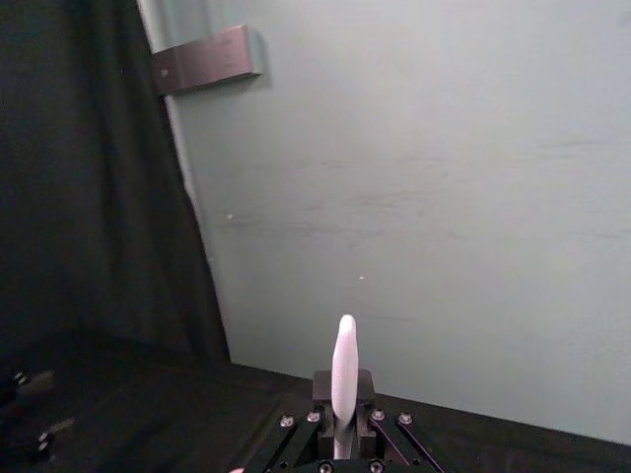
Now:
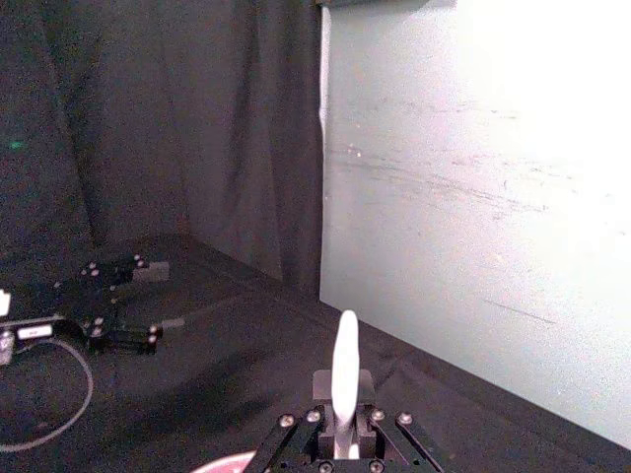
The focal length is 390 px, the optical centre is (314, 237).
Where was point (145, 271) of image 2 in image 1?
[27, 387]
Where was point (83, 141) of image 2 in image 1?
out of view
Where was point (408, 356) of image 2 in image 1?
[289, 388]
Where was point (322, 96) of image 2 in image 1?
[185, 171]
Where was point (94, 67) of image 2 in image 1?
out of view
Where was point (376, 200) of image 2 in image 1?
[254, 252]
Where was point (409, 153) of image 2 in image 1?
[270, 207]
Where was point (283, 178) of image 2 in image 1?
[165, 251]
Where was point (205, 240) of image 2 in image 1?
[100, 329]
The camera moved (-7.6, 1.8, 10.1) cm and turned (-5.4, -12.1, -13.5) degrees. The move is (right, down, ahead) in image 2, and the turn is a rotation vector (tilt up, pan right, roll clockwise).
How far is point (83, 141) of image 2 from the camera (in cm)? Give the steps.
Match in image 1: out of view, so can't triangulate
Estimated depth ≈ 70.6 cm
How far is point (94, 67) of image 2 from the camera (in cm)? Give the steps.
Match in image 1: out of view, so can't triangulate
Estimated depth ≈ 67.9 cm
